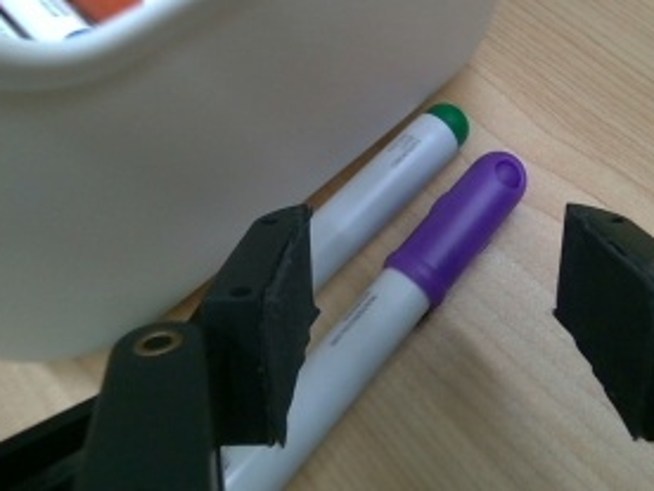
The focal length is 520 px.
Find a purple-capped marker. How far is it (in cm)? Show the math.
Location: (449, 233)
Opposite edges: (354, 308), (397, 345)
Span in pixels = sqrt((397 - 354)^2 + (345 - 308)^2) = 57 px
True span: about 1.3 cm
Depth = focal length * true span / span in pixels = 520 * 1.3 / 57 = 11.9 cm
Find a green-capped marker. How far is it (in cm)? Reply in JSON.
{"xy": [413, 160], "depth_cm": 13.6}
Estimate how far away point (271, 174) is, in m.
0.11
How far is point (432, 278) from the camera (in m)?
0.12
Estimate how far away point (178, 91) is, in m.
0.07
